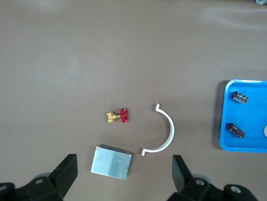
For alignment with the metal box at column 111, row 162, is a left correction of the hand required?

Yep

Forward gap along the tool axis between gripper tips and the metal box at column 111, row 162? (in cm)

40.0 cm

